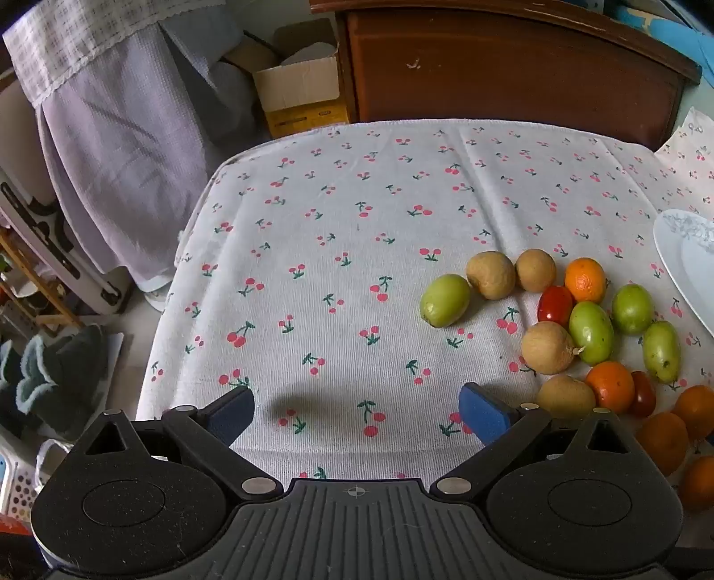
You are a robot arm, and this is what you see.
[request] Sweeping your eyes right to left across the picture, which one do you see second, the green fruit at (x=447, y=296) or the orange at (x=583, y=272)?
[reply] the green fruit
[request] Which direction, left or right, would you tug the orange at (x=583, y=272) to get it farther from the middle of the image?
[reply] right
